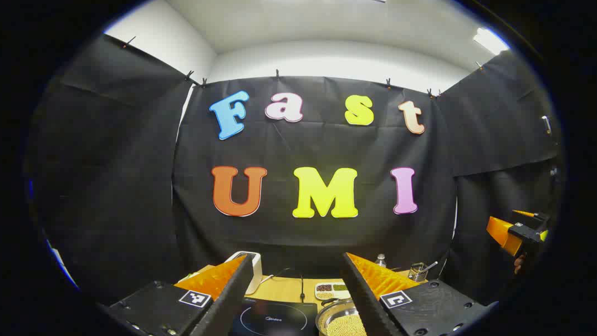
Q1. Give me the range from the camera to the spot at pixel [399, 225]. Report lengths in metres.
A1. 0.794 metres

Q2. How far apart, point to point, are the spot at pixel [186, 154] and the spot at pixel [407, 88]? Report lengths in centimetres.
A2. 167.7 centimetres

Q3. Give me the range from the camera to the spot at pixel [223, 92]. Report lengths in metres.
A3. 1.050 metres

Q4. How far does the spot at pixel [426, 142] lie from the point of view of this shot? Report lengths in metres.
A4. 0.896 metres

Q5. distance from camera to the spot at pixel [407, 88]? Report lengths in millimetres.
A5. 1102 millimetres

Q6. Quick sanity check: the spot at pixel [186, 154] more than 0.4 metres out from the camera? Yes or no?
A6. yes

